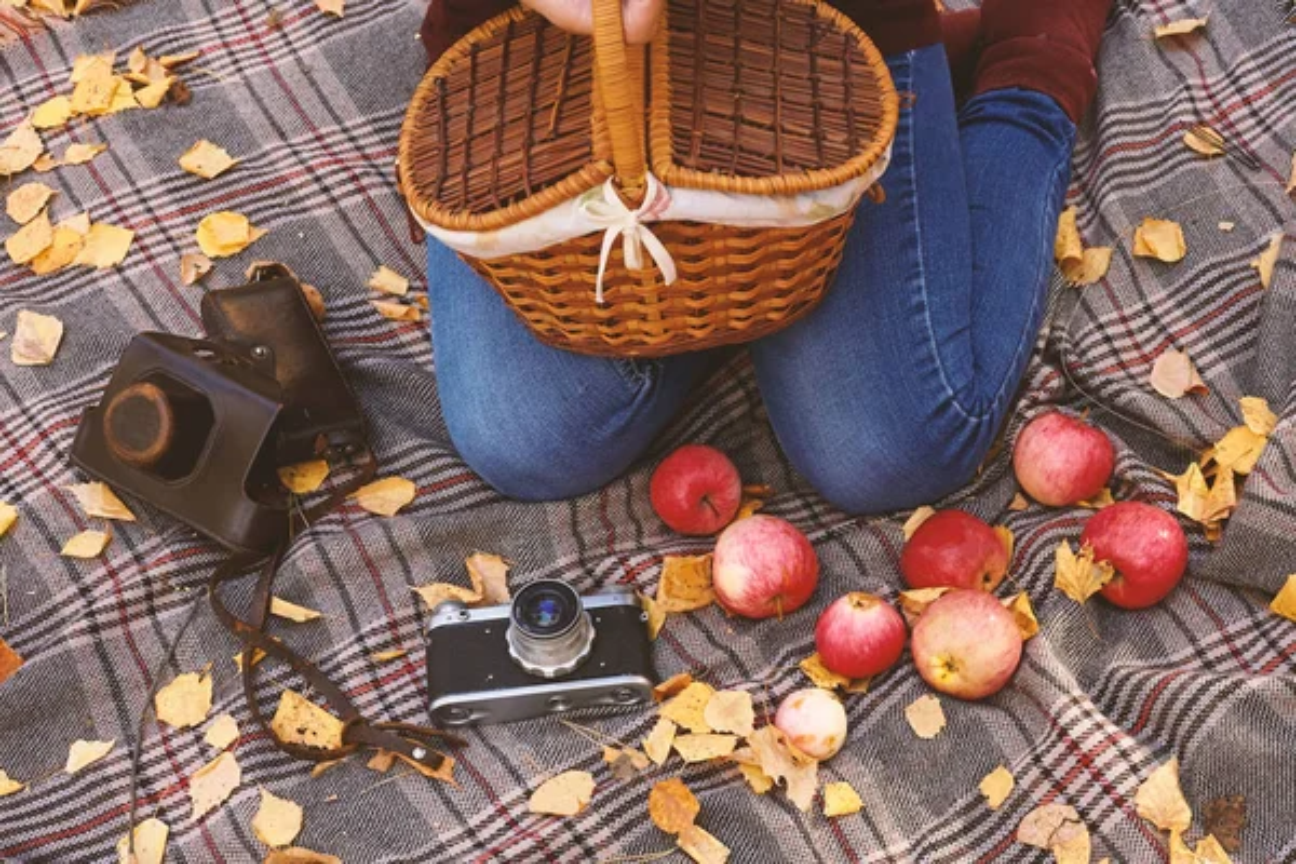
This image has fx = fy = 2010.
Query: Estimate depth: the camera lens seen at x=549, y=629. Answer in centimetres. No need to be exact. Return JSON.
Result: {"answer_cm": 123}
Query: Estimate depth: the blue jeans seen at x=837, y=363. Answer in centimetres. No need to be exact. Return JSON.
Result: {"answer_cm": 135}
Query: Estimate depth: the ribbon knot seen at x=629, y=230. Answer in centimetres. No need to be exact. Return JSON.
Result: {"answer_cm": 108}
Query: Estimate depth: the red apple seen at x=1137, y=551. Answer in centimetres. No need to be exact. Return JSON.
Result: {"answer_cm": 127}
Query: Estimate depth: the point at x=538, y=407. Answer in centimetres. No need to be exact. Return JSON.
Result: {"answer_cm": 137}
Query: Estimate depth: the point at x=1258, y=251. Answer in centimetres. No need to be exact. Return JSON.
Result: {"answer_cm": 144}
